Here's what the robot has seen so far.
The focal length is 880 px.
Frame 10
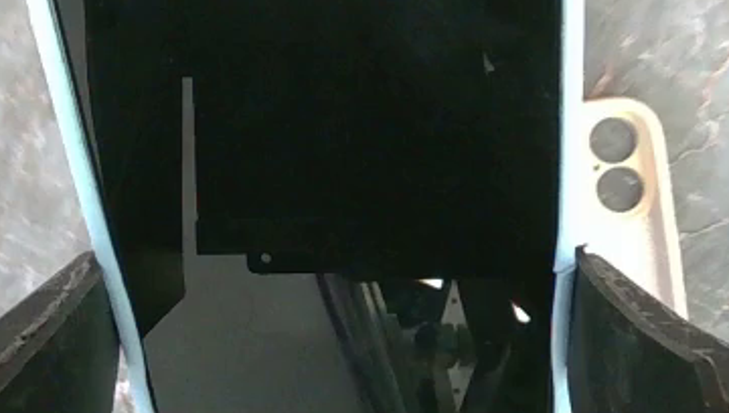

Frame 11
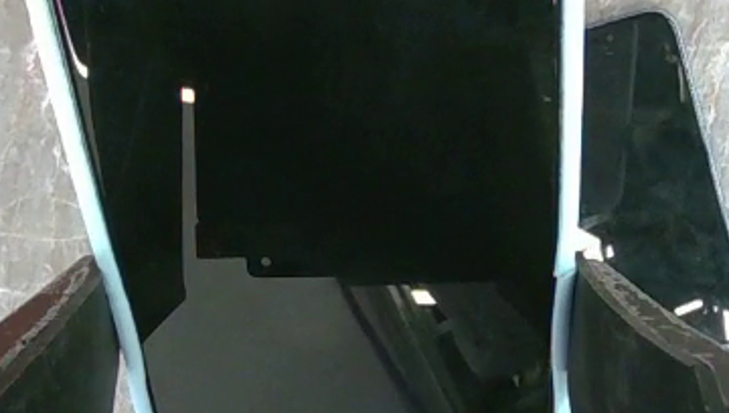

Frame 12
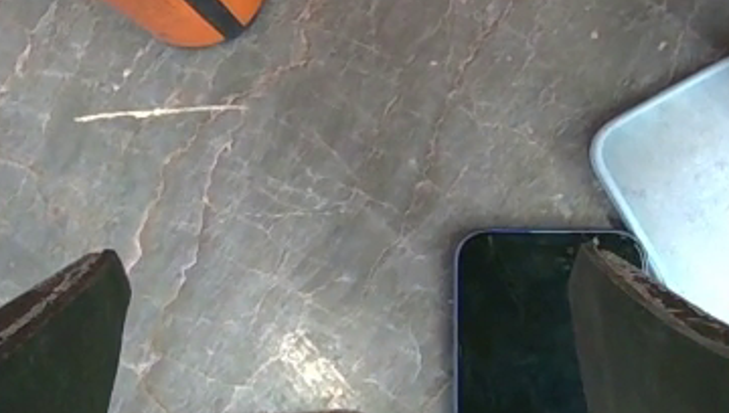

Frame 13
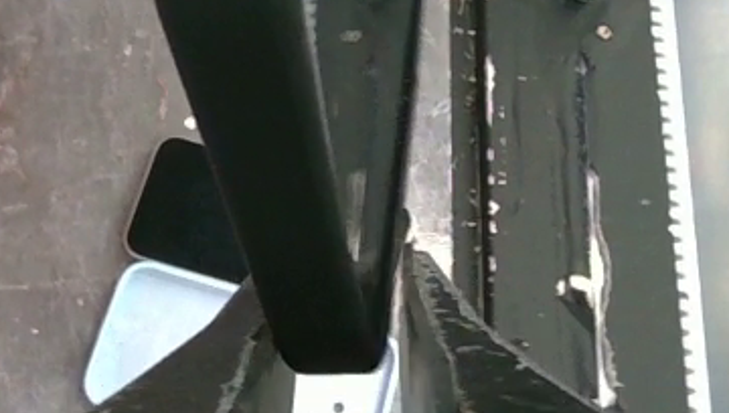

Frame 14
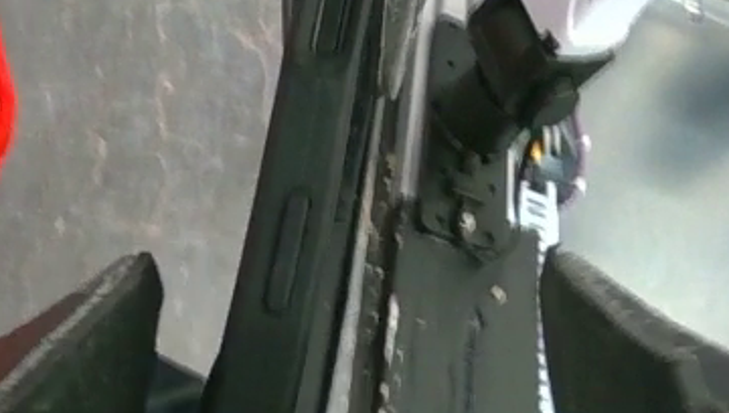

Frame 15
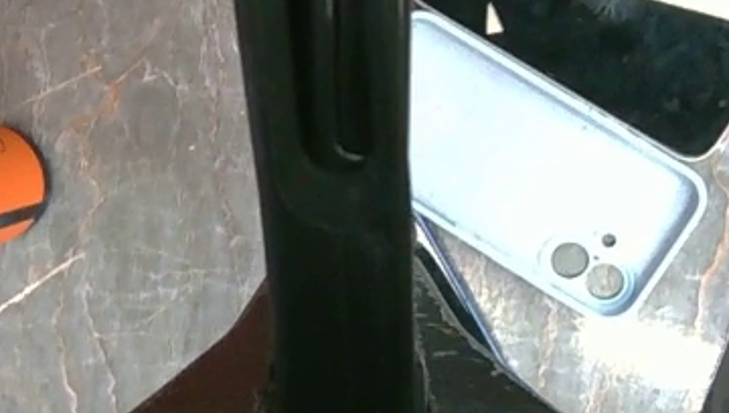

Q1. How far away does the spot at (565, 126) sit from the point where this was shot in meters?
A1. 0.374 m

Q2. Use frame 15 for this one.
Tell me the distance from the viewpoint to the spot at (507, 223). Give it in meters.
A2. 0.384 m

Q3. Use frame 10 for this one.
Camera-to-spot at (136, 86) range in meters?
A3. 0.121 m

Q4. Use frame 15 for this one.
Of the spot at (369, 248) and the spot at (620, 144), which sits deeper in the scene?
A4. the spot at (620, 144)

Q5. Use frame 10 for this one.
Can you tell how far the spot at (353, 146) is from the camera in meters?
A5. 0.126 m

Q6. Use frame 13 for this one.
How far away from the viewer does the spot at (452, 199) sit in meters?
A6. 0.507 m

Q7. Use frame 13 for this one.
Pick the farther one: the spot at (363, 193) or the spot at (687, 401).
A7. the spot at (687, 401)

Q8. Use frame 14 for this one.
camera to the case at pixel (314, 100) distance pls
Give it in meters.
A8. 0.130 m

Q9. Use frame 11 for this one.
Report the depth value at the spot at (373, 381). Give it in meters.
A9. 0.149 m

